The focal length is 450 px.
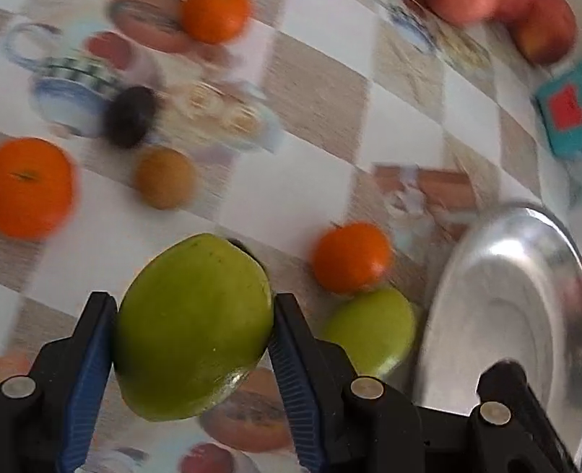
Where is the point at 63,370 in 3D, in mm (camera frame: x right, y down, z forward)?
(-43, 28, 76)

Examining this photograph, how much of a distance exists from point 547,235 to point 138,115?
28.3 cm

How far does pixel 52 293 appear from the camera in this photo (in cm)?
15.7

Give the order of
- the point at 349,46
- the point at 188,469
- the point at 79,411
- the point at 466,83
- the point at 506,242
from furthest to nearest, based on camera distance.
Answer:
1. the point at 466,83
2. the point at 506,242
3. the point at 349,46
4. the point at 188,469
5. the point at 79,411

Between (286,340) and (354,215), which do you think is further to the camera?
(354,215)

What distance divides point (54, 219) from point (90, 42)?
98 millimetres

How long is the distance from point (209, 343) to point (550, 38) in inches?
17.21

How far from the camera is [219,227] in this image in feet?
0.649

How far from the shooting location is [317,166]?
22.9 centimetres

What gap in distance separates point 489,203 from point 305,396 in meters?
0.259

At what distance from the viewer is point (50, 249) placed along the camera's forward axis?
16.0 cm

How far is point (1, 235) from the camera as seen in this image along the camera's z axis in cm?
15.0

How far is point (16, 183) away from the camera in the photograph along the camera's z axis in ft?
0.425

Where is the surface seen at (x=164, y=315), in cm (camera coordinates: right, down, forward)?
(-2.7, 1.8, 9.4)

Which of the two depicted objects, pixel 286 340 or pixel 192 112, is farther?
pixel 192 112

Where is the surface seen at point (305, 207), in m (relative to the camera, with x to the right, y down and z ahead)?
(0.007, -0.014, 0.221)

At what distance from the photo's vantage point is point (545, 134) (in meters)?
0.370

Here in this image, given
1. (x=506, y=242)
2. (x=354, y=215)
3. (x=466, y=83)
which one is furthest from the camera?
(x=466, y=83)

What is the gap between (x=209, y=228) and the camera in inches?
7.67

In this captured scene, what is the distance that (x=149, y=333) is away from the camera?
0.094 m

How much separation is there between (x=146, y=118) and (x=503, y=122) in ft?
0.951

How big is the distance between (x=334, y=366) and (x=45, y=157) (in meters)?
0.120

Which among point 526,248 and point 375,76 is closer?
point 375,76
